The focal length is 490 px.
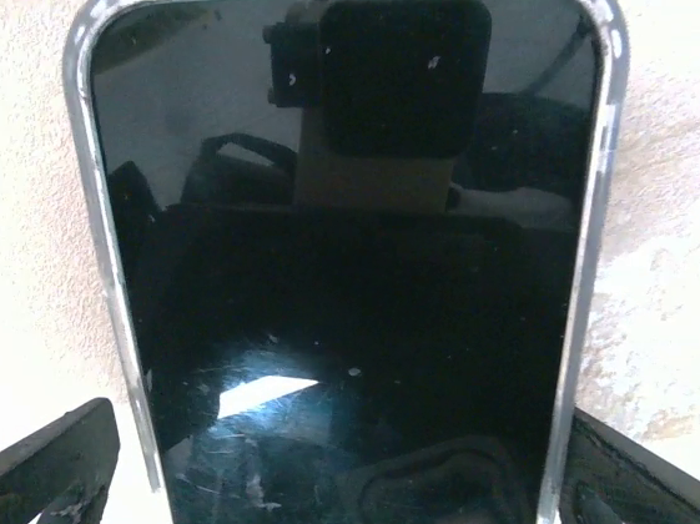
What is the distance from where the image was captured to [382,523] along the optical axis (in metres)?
0.091

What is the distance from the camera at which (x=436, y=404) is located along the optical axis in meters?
0.082

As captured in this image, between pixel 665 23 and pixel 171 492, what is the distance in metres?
0.111

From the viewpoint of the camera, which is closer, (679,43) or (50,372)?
(679,43)

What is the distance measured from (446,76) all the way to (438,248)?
0.024 metres

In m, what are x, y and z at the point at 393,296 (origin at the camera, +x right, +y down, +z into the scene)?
(0.007, 0.005, 0.075)

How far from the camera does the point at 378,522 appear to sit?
3.57 inches

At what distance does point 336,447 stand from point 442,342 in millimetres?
27

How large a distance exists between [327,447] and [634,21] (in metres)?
0.080

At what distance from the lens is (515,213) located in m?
0.071

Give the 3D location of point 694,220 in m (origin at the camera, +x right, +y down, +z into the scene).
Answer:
(0.054, -0.007, 0.079)

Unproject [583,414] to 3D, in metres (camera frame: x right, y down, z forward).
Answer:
(0.038, 0.025, 0.082)

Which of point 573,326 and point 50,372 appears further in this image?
point 50,372

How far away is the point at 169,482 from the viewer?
9.0cm

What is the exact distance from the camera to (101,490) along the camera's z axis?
8.5 centimetres

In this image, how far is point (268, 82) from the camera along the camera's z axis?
2.58 inches

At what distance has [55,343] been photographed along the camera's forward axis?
9.5 cm

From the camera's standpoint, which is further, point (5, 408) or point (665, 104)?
point (5, 408)

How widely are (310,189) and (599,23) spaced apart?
0.140ft

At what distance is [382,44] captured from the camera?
0.064m
